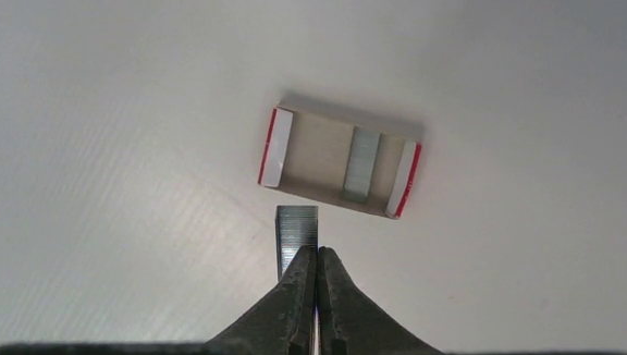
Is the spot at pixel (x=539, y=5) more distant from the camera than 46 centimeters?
No
